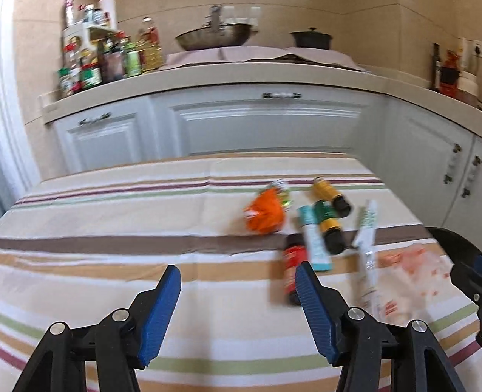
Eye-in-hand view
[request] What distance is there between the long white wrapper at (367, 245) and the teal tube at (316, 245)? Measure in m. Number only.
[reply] 0.060
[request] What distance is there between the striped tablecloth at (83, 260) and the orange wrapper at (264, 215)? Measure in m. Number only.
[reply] 0.215
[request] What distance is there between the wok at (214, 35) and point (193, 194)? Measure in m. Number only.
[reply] 0.687
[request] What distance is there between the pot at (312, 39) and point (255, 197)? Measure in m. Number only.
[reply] 0.863
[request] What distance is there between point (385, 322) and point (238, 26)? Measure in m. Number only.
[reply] 0.943
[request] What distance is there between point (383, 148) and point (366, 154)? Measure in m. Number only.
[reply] 0.079
